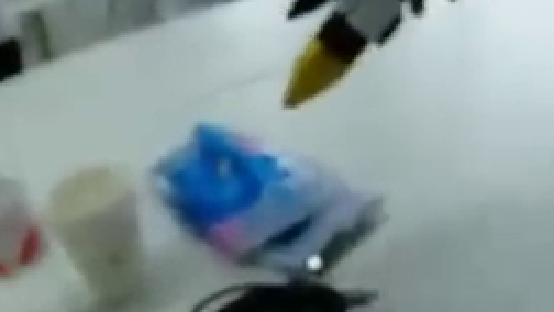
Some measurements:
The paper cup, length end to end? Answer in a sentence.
Physically, the paper cup is about 10.3 centimetres in length.

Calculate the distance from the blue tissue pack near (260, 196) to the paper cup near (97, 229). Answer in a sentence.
The distance from the blue tissue pack to the paper cup is 12.4 centimetres.

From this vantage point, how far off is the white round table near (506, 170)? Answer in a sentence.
The range from the camera to the white round table is 40.7 centimetres.

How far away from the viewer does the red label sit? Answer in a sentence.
The distance between the lens and the red label is 28.2 centimetres.

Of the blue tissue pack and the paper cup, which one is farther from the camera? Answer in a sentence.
Given the paper cup and the blue tissue pack, the farther one from the lens is the blue tissue pack.

